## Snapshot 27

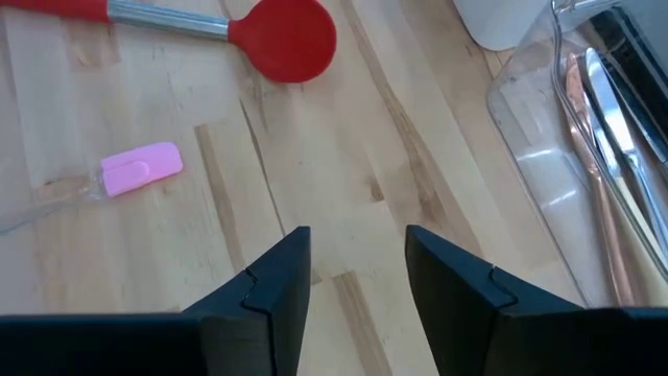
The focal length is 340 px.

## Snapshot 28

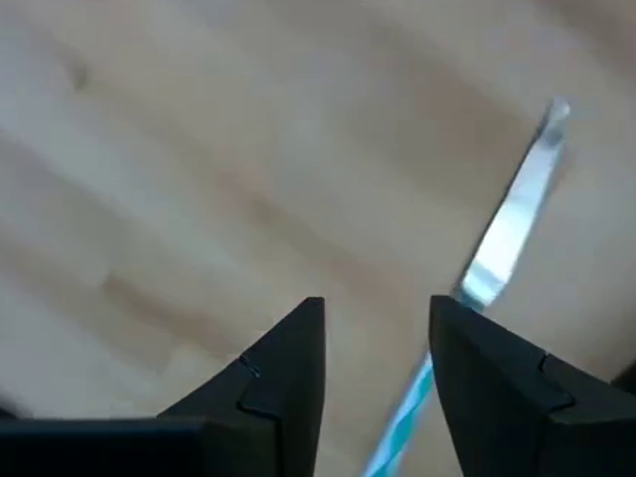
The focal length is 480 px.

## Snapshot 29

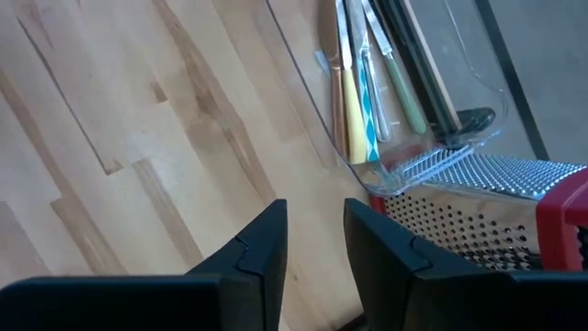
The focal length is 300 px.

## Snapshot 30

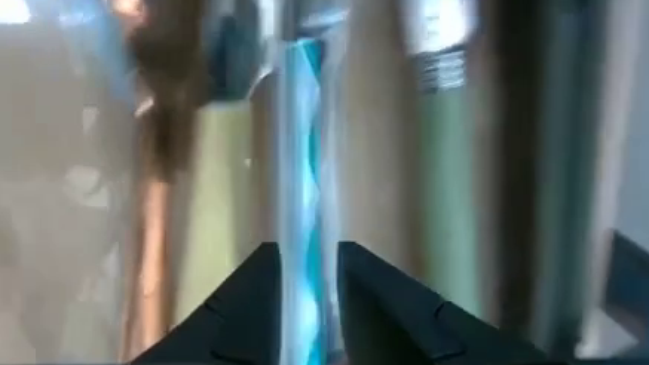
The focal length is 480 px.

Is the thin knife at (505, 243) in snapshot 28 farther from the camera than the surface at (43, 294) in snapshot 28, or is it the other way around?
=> I'd go with the surface at (43, 294) in snapshot 28.
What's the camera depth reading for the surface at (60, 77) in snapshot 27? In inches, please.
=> Depth: 11.3 inches.
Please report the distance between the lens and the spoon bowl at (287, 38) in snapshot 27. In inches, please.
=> That's 10.9 inches.
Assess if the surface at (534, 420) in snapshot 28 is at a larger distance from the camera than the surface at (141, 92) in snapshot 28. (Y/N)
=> N.
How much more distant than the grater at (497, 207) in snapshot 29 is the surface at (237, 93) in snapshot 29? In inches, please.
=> The surface at (237, 93) in snapshot 29 is 4.8 inches farther back.
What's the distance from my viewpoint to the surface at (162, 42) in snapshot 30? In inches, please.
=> About 4.0 inches.
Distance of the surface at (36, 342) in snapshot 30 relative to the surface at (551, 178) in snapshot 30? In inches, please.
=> Around 6.1 inches.
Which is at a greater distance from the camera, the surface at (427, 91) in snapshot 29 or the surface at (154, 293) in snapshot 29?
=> The more distant is the surface at (427, 91) in snapshot 29.
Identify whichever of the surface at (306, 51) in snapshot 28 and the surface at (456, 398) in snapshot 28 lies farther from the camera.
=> The surface at (306, 51) in snapshot 28 is the more distant one.
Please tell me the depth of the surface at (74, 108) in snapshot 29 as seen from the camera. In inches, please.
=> About 11.5 inches.
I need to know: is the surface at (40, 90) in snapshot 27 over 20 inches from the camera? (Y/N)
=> N.
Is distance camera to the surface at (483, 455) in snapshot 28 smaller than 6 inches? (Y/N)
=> Y.
